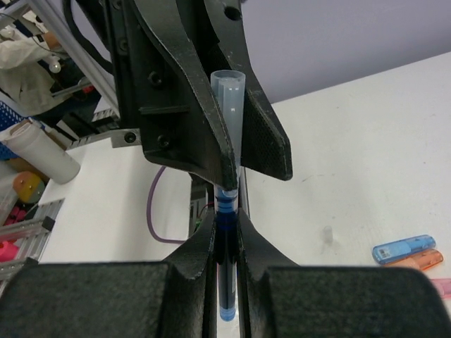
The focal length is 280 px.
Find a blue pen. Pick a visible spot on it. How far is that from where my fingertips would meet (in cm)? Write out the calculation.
Where the fingertips would meet: at (228, 206), depth ~ 14.9 cm
Blue pen: at (389, 253), depth ~ 40.1 cm
Ahead = object depth - fingertip depth = 40.1 - 14.9 = 25.2 cm
Right of the fingertips ~ 23.3 cm
Down from the fingertips ~ 9.9 cm
Straight-line distance = sqrt(ahead**2 + right**2 + down**2) = sqrt(25.2**2 + 23.3**2 + 9.9**2) = 35.7 cm
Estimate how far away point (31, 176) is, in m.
2.148
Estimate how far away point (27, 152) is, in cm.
69.1
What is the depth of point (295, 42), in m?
0.643
